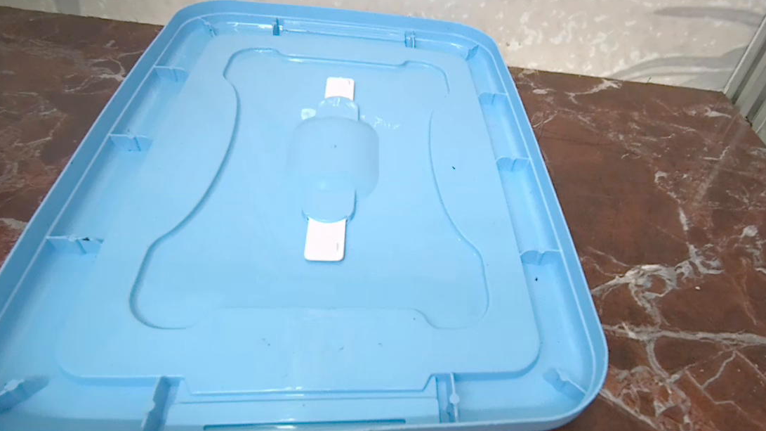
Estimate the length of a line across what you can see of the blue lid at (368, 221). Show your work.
Real span ≈ 25.0 cm
Endpoints: (28, 225), (563, 219)
Span in pixels = √((563 - 28)² + (225 - 219)²) = 535 px
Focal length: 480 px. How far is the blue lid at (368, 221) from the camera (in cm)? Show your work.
Depth = focal length · real span / span in pixels = 480 · 25.0 / 535 = 22.4 cm
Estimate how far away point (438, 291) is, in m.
0.226
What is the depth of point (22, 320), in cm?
18.8
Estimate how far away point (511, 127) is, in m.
0.321
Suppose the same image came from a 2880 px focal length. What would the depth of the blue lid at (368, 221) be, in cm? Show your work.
Depth = focal length · real span / span in pixels = 2880 · 25.0 / 535 = 134.6 cm
